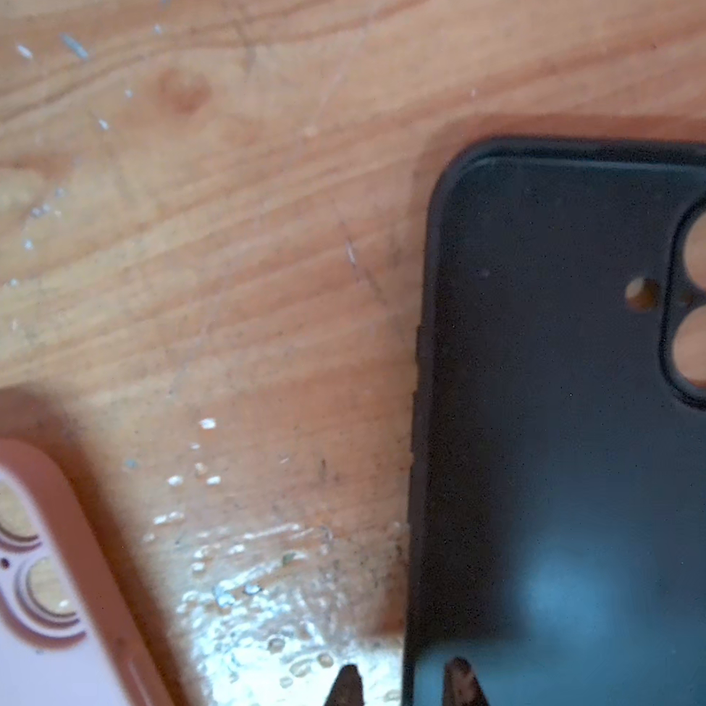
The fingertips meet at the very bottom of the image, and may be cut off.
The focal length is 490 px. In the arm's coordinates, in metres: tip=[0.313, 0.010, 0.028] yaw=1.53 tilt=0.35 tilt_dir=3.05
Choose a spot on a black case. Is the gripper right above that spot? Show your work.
Black case: pixel (589, 478)
Where the gripper would land: (408, 654)
Error right in the image ≈ 0.039 m
Error up in the image ≈ 0.037 m
Image right, in the arm's axes = (cos(yaw), sin(yaw)) = (cos(1.53), sin(1.53)) = (0.041, 0.999)
Image up, in the arm's axes = (-sin(yaw), cos(yaw)) = (-0.999, 0.041)
Move = error right · image right + error up · image up = 0.039 · (0.041, 0.999) + 0.037 · (-0.999, 0.041) = (-0.035, 0.040) m
Target = tip + move = (0.313, 0.010) + (-0.035, 0.040) = (0.278, 0.050) m
Distance to move = √((-0.035)² + 0.040²) = 0.053 m
Lined up (within 0.02 m)? 0.053 ≥ 0.02, so no
